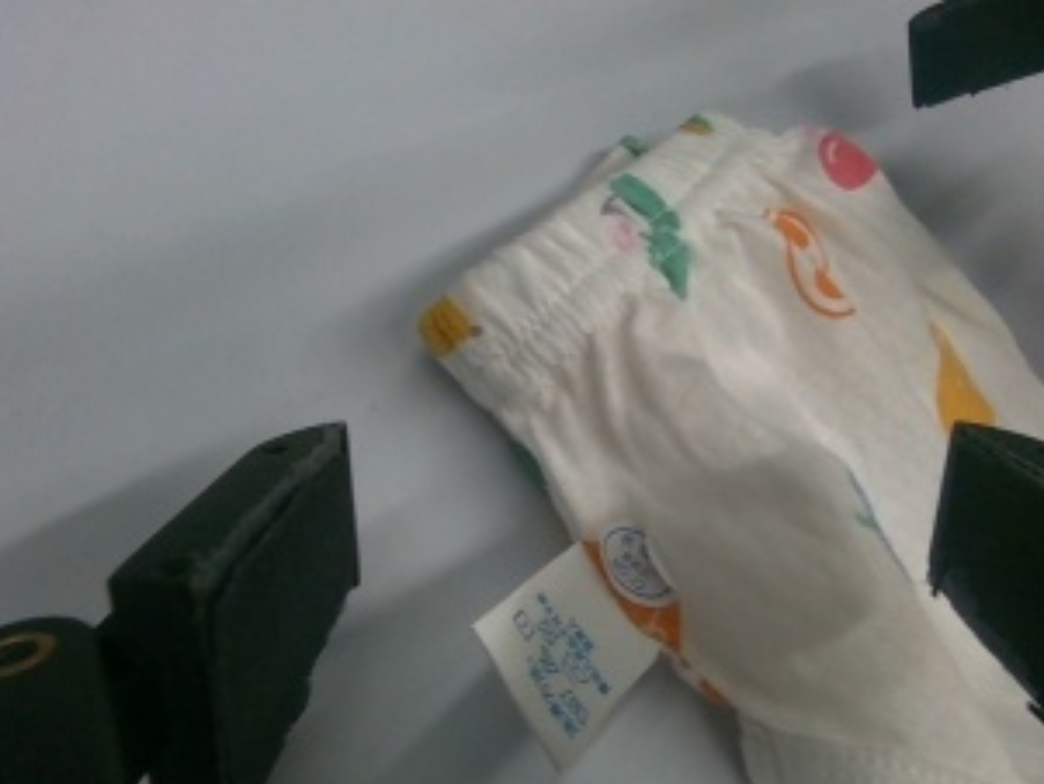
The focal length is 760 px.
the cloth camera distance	5 in
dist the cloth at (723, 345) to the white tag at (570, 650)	2 in
